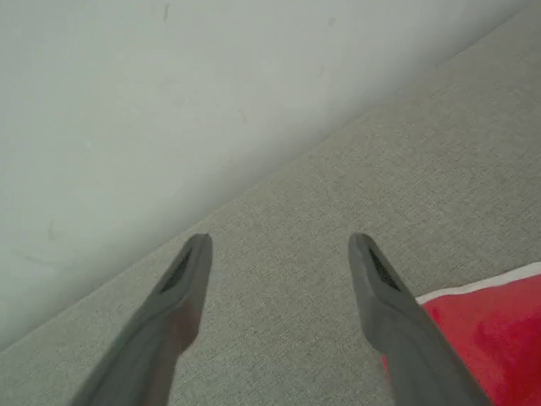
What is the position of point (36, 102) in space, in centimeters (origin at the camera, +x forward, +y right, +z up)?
(26.6, -17.5, 7.5)

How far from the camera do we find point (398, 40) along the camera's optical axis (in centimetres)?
38.7

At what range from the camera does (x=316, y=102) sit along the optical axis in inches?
15.54

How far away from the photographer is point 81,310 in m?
0.31

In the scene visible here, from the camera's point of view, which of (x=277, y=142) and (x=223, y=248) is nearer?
(x=223, y=248)

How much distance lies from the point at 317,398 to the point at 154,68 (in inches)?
10.64

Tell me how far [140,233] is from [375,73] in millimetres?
339

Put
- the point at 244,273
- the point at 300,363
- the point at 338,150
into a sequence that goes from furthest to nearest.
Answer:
the point at 338,150 > the point at 244,273 > the point at 300,363

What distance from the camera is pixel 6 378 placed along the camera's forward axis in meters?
0.29

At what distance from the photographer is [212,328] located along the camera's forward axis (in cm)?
26.7

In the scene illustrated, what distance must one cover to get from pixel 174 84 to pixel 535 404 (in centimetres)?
34.0

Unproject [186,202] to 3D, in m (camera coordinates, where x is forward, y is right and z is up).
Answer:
(0.424, -0.101, 0.000)

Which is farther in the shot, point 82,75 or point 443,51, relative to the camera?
point 443,51

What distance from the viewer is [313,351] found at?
0.776ft

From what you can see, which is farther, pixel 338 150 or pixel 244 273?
pixel 338 150

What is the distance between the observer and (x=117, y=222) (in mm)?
401

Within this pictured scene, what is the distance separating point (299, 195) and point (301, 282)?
0.290 feet

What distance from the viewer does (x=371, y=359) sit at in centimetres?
22.3

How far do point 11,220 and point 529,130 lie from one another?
0.49 m

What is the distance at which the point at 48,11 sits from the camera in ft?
0.74

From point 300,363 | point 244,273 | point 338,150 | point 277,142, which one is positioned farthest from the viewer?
point 277,142

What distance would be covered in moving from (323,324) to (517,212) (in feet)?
0.56

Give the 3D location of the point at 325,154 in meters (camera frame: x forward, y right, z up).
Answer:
(0.350, 0.055, 0.048)
